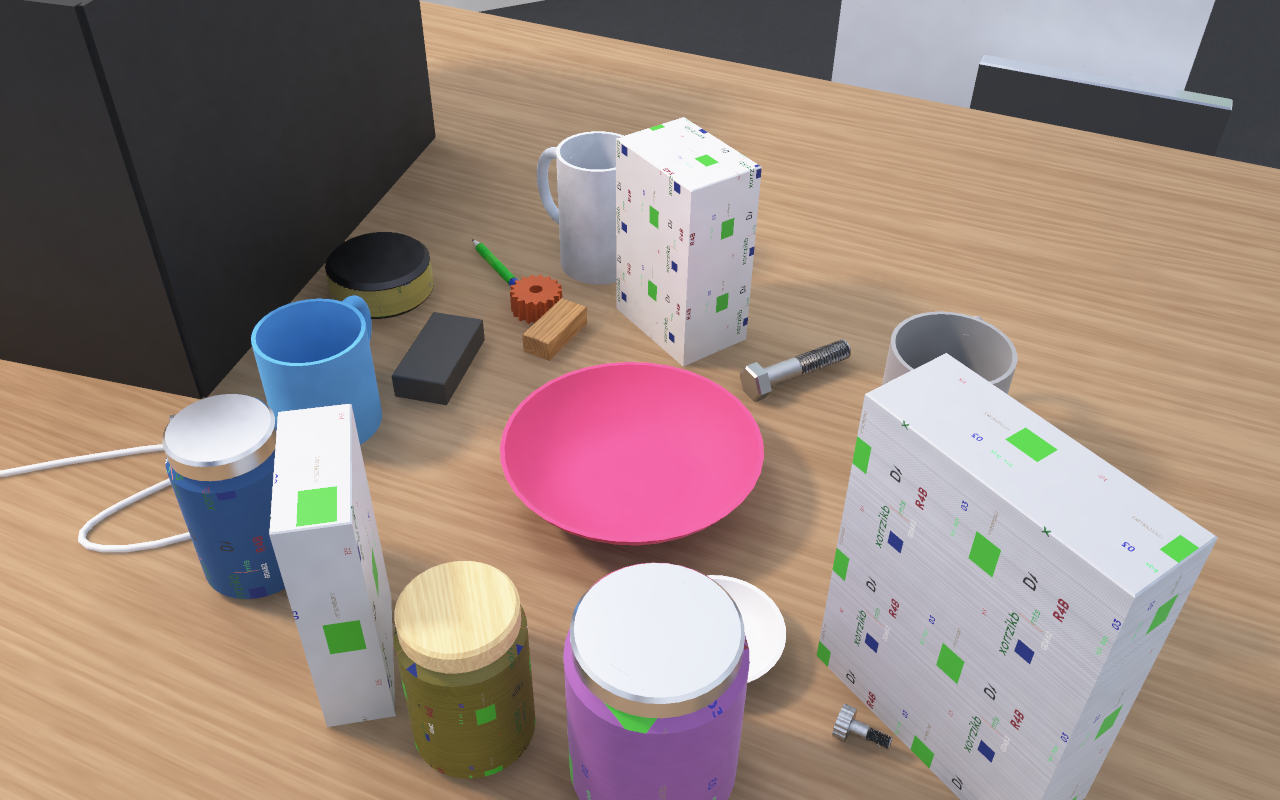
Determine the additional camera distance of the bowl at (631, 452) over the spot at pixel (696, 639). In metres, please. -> 0.267 meters
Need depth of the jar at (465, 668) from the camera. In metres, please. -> 0.534 meters
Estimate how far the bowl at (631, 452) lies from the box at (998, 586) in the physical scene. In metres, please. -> 0.335 meters
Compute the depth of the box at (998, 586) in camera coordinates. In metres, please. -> 0.501 meters
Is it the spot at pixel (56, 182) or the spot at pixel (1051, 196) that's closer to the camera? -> The spot at pixel (56, 182)
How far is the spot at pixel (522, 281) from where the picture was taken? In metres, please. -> 0.919 meters
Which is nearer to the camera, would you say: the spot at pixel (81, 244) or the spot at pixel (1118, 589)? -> The spot at pixel (1118, 589)
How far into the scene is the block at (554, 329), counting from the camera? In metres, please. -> 0.873 meters
